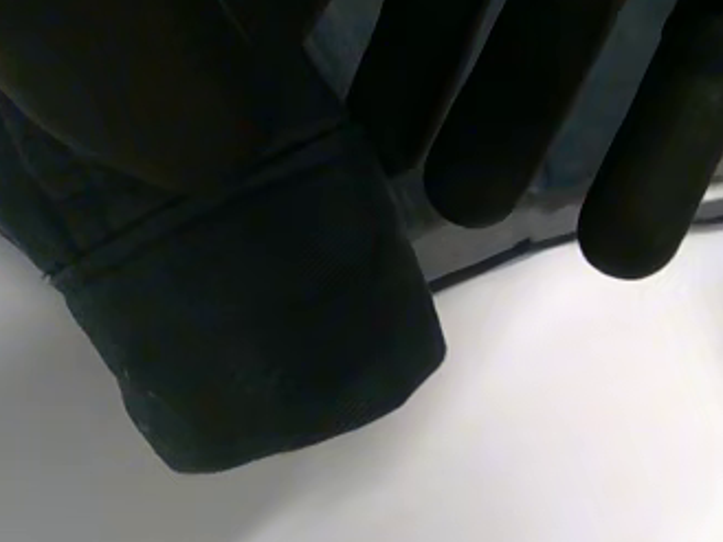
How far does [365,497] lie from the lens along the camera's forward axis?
0.720 ft

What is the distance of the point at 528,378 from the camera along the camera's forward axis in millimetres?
267

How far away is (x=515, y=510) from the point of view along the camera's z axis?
0.244 m

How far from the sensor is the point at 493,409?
0.254 metres

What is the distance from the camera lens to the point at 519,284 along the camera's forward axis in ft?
0.926

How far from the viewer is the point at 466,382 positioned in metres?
0.253

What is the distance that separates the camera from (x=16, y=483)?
0.177m

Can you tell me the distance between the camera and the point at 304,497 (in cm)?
21.0

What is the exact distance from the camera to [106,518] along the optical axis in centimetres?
18.4
